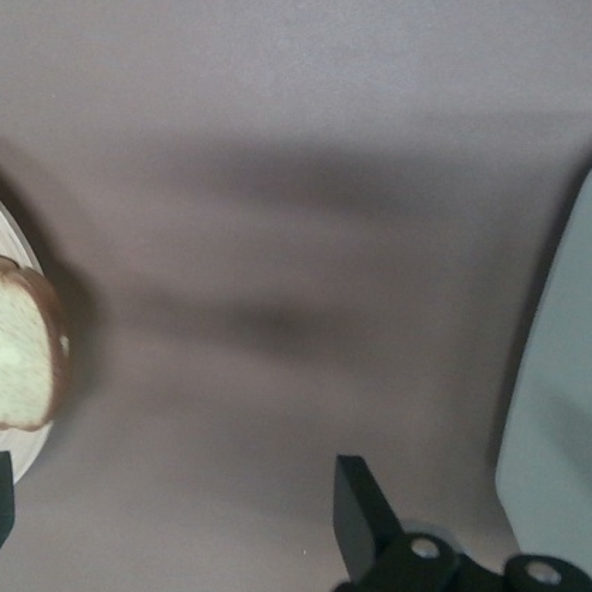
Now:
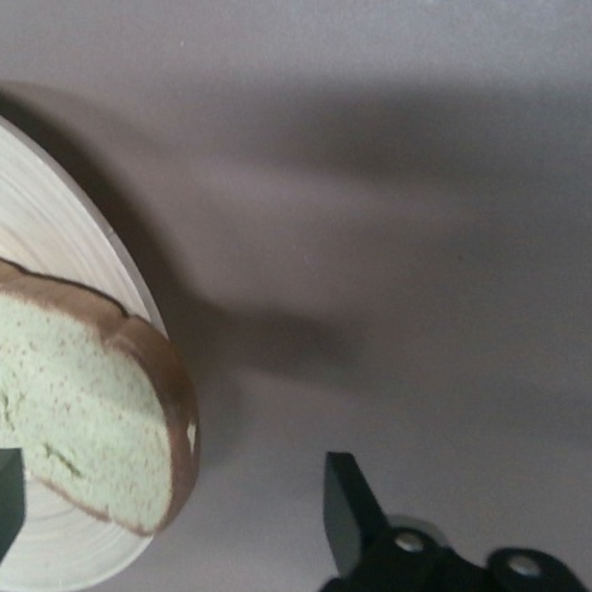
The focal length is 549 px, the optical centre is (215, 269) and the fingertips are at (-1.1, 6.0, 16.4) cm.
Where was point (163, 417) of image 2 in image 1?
[44, 326]
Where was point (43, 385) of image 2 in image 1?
out of view
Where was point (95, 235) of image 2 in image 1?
out of view
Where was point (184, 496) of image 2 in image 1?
[62, 390]
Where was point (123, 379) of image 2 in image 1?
[17, 305]
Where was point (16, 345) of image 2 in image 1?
out of view
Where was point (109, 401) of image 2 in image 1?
[7, 326]
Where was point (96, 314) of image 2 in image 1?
out of view
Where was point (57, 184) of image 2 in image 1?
out of view
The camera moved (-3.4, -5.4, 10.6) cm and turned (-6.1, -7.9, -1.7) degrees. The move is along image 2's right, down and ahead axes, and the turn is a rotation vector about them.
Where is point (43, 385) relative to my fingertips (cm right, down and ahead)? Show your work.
In image 1: out of view, so can't triangulate
Estimated depth ≈ 24.8 cm
Right of the camera = (x − centre x) × depth / focal length = (43 − 215) × 24.8 / 549 = -7.8 cm
Down from the camera = (y − centre y) × depth / focal length = (385 − 269) × 24.8 / 549 = 5.2 cm
From the fingertips = (right, down, depth) − fingertips = (-7.8, 5.2, 24.8) − (-1.1, 6.0, 16.4) = (-6.7, -0.8, 8.4) cm
Between the fingers? no
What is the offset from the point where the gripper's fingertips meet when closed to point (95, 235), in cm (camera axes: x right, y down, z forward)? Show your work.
In image 1: out of view, so can't triangulate
Estimated depth ≈ 21.9 cm
Right of the camera = (x − centre x) × depth / focal length = (95 − 215) × 21.9 / 549 = -4.8 cm
Down from the camera = (y − centre y) × depth / focal length = (235 − 269) × 21.9 / 549 = -1.4 cm
From the fingertips = (right, down, depth) − fingertips = (-4.8, -1.4, 21.9) − (-1.1, 6.0, 16.4) = (-3.7, -7.4, 5.5) cm
Between the fingers? no
